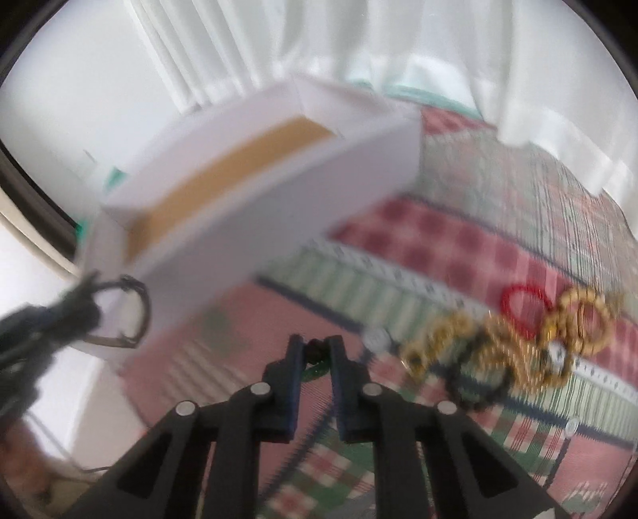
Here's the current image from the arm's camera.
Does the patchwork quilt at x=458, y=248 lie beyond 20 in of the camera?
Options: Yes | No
No
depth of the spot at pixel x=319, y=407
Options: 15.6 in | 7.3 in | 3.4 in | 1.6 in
7.3 in
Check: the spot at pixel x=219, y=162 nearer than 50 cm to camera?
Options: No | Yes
Yes
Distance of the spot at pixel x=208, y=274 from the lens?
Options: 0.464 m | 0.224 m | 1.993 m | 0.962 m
0.224 m
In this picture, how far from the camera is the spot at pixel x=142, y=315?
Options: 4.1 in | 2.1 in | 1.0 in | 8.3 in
8.3 in
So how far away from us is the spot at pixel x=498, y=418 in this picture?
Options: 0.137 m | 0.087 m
0.137 m
